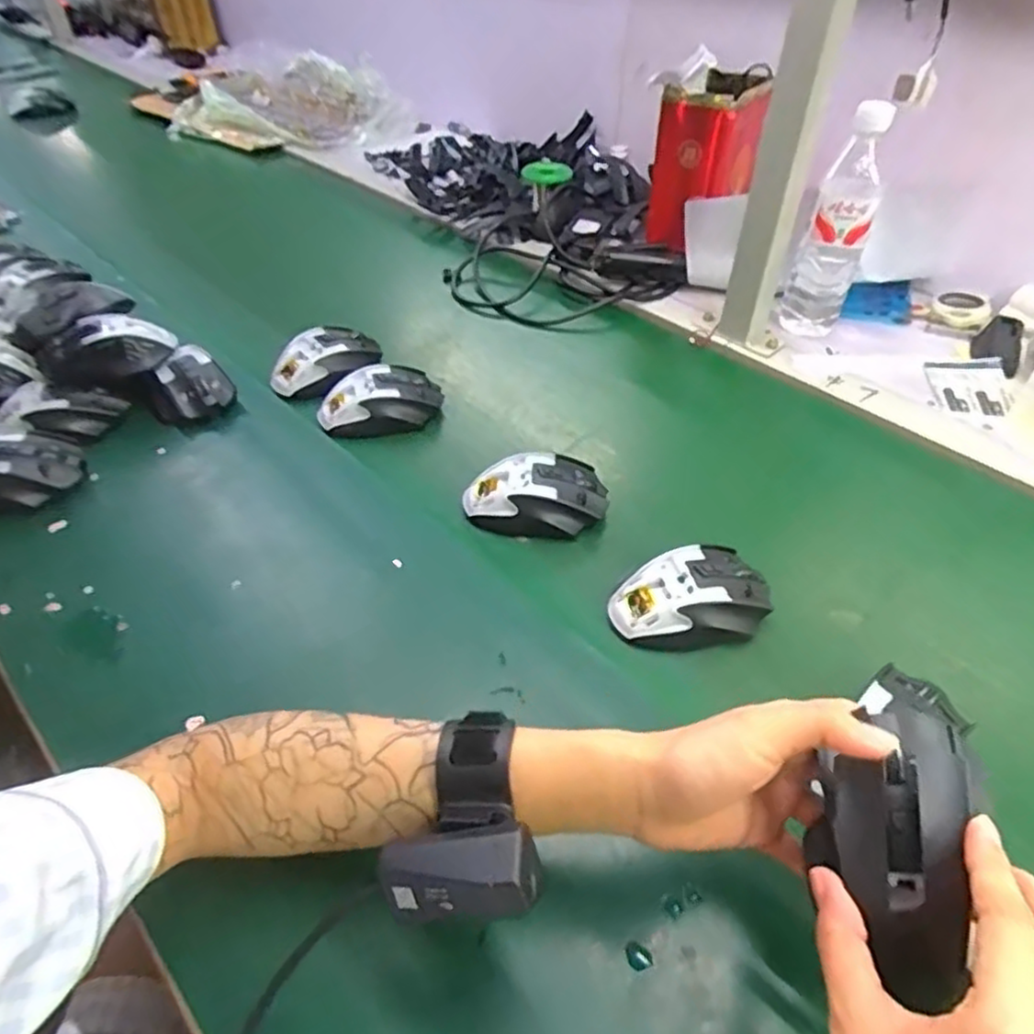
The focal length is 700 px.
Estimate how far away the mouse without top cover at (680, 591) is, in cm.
50.3
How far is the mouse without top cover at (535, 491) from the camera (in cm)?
58.3
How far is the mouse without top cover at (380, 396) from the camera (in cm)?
68.1
